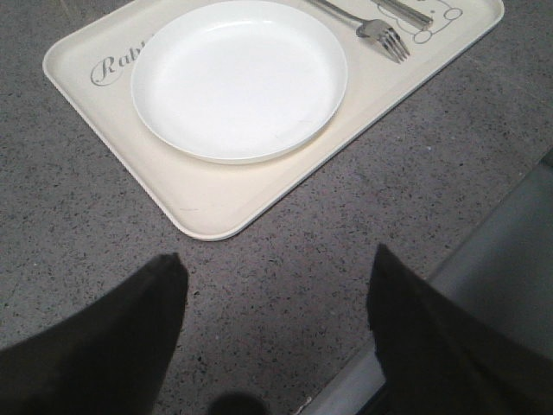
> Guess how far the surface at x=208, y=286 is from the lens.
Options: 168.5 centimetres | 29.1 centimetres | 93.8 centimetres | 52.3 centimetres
29.1 centimetres
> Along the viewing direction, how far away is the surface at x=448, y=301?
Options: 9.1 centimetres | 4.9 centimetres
9.1 centimetres
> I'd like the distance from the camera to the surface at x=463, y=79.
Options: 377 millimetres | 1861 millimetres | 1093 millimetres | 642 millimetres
377 millimetres
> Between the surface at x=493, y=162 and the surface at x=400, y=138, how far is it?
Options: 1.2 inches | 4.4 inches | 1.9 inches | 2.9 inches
2.9 inches
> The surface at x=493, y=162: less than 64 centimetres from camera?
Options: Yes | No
Yes
